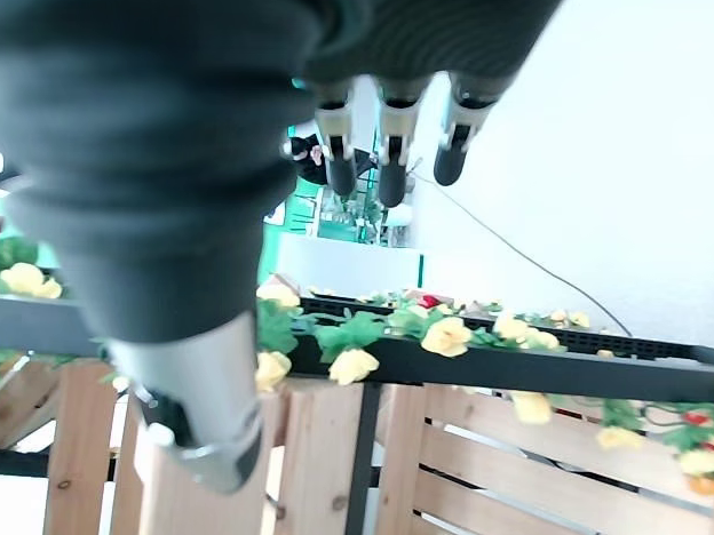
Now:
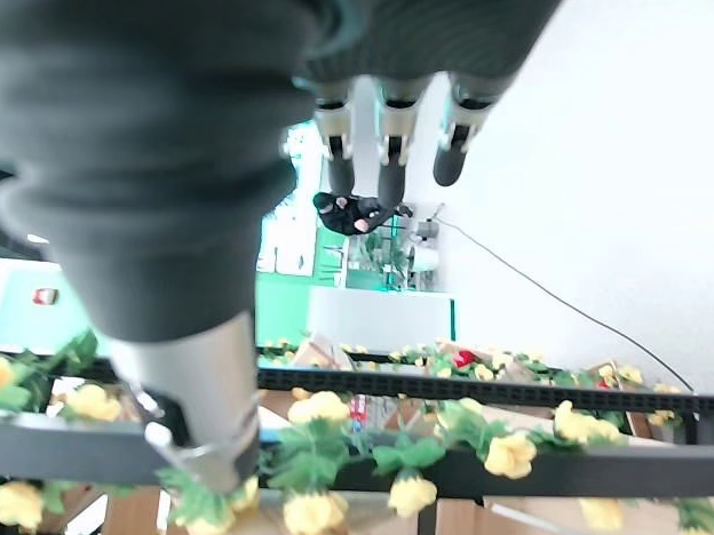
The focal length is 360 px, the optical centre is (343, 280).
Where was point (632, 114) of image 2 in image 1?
[616, 76]
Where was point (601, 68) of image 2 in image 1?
[593, 25]
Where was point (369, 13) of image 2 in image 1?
on the gripper
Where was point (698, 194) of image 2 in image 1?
[665, 158]
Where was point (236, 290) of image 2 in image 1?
on the gripper
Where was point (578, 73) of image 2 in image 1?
[570, 29]
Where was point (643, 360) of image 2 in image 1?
[595, 313]
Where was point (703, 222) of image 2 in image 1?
[665, 185]
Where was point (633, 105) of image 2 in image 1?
[618, 66]
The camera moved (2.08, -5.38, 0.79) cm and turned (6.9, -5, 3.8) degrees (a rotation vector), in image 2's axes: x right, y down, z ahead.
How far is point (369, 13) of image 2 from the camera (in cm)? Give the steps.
In image 1: it moves with the camera, so can't triangulate
Depth ≈ 6.5 cm
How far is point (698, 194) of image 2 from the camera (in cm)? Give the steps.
In image 1: (665, 158)
Lens distortion: small
Without the rotation = (665, 158) rotated by (-6.9, 5, -3.8) degrees = (704, 174)
Disparity in y = 174 − 194 = -20 px
Pixels from centre = 174 − 280 = -106 px
Depth = (focal length × move down − pixels from centre × move ahead) ÷ disparity = (360 × (-5.38) − (-106) × 0.79) ÷ (-20) = (-1936.8 − (-83.74)) ÷ (-20) = -1853.06 ÷ (-20) = 92.7 cm
